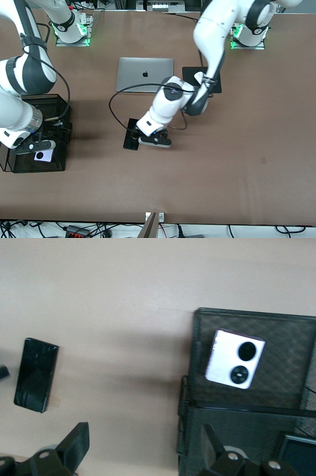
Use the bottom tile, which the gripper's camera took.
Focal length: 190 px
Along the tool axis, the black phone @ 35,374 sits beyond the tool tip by 252 millimetres.
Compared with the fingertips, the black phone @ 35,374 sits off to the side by 255 millimetres left.
